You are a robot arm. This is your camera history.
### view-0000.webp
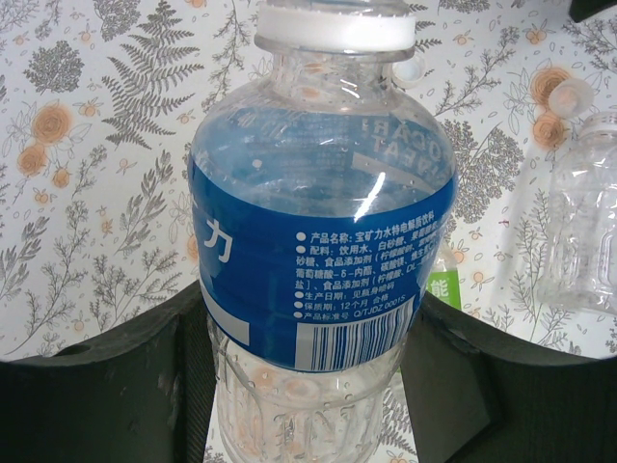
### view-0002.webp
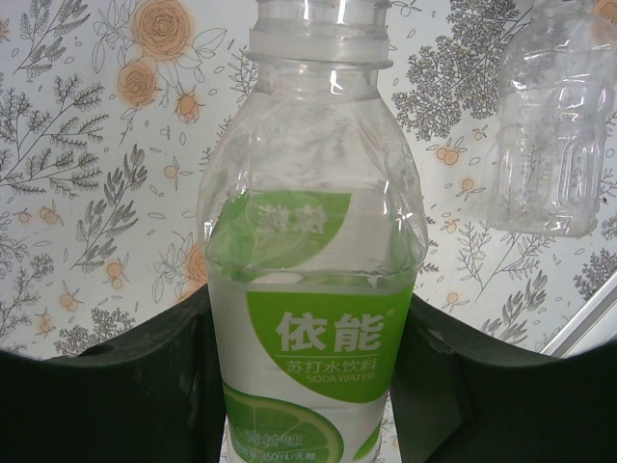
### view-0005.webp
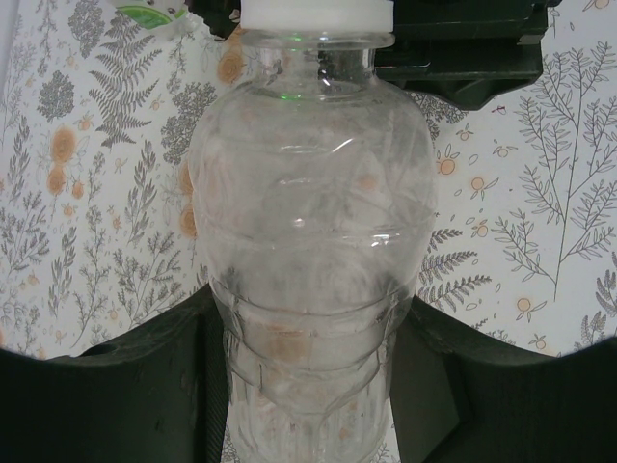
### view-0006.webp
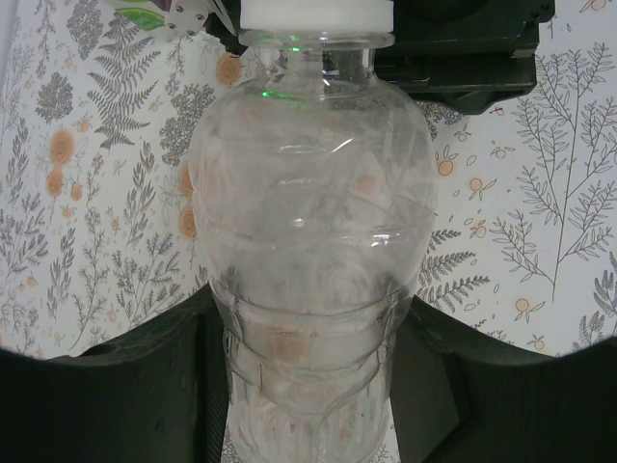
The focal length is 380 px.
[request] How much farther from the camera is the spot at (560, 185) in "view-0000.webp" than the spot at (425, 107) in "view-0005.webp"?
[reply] 0.048 m
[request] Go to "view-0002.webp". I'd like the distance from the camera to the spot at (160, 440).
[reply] ~0.074 m
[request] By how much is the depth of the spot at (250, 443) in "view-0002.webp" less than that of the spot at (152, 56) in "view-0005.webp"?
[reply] 0.271 m
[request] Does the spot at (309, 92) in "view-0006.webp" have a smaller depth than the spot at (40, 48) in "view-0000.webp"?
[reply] Yep
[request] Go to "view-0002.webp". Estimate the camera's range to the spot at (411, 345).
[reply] ~0.093 m
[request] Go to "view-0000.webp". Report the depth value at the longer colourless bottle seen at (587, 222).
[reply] ~0.325 m
